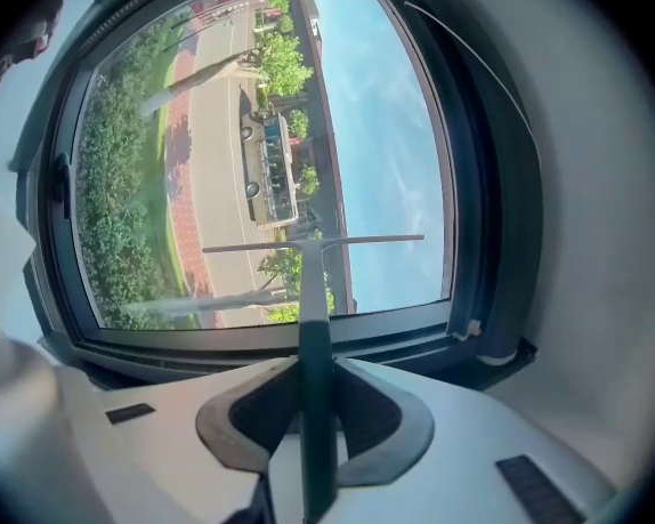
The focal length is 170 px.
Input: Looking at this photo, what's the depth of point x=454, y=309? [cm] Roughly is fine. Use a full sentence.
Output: Point x=454, y=309 appears at a camera distance of 15 centimetres.
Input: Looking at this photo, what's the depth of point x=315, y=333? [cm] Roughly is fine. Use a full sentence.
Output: Point x=315, y=333 appears at a camera distance of 10 centimetres.
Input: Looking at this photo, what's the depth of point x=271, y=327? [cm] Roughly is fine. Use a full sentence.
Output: Point x=271, y=327 appears at a camera distance of 21 centimetres.
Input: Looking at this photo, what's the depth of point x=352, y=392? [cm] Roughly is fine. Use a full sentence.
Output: Point x=352, y=392 appears at a camera distance of 8 centimetres.
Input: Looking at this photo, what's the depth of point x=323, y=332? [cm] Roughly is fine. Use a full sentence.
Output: Point x=323, y=332 appears at a camera distance of 11 centimetres.
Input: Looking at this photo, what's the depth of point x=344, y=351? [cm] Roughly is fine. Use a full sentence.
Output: Point x=344, y=351 appears at a camera distance of 16 centimetres.
